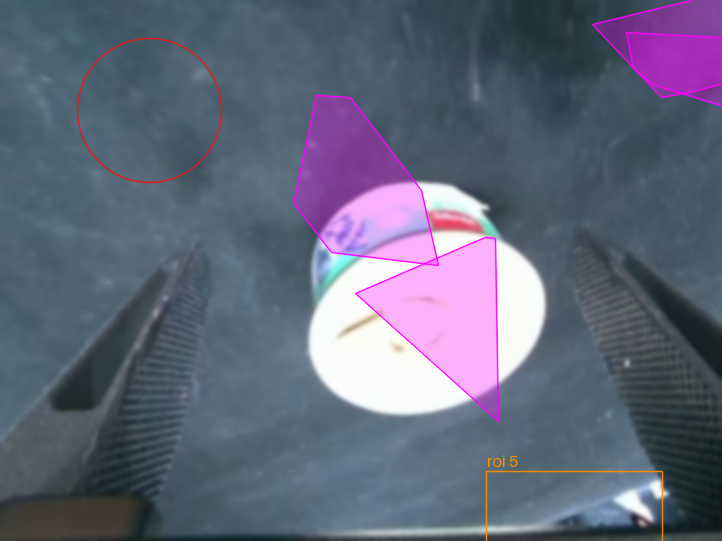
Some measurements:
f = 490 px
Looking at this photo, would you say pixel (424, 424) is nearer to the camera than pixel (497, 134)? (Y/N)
N.
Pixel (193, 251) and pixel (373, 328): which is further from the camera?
Pixel (373, 328).
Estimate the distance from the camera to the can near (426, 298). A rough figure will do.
13 centimetres.
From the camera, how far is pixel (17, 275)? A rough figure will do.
14 centimetres.
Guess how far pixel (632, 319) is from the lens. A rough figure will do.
10 centimetres.
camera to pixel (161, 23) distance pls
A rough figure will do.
11 centimetres.
